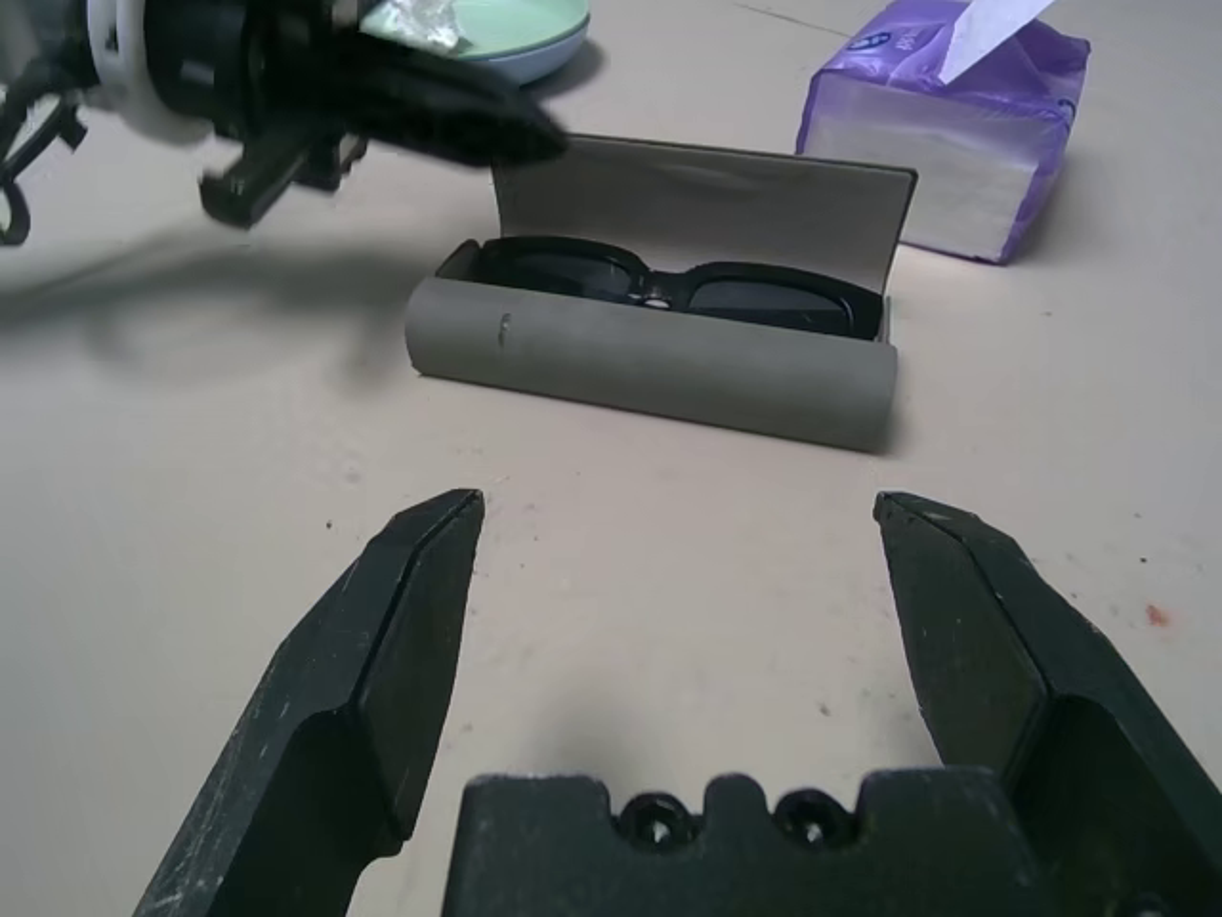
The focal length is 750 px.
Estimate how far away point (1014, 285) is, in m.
0.293
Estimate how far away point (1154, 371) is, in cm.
25.3
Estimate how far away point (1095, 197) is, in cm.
34.9
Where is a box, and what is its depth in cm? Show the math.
Position in the image: (946, 125)
Edges: (807, 91), (1064, 152)
Apparent size = sqrt((1064 - 807)^2 + (152 - 91)^2) = 264 px
Physical size: about 9.8 cm
Depth = focal length * physical size / apparent size = 750 * 9.8 / 264 = 27.8 cm
